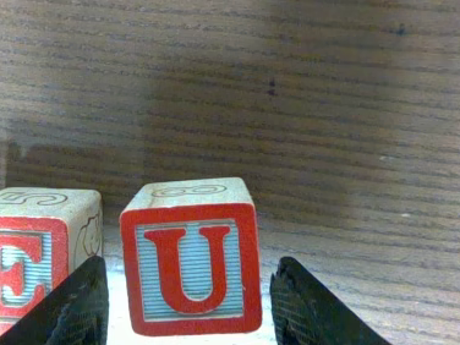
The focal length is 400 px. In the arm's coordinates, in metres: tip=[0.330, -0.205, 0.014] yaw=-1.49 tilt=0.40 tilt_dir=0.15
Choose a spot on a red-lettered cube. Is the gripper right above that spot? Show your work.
Red-lettered cube: pixel (187, 218)
Going straight down, the gripper lands at: (182, 280)
Gap right in the image: about 0.001 m
Gap up in the image: about 0.018 m
Image right, in the arm's axes = (cos(yaw), sin(yaw)) = (cos(-1.49), sin(-1.49)) = (0.081, -0.997)
Image up, in the arm's axes = (-sin(yaw), cos(yaw)) = (0.997, 0.081)
Move = gap right * image right + gap up * image up = 0.001 * (0.081, -0.997) + 0.018 * (0.997, 0.081) = (0.018, 0.000) m
New position = tip + move = (0.330, -0.205) + (0.018, 0.000) = (0.348, -0.205) m
Distance to move = sqrt(0.018^2 + 0.000^2) = 0.018 m
Lined up (within 0.02 m)? 0.018 < 0.02, so yes
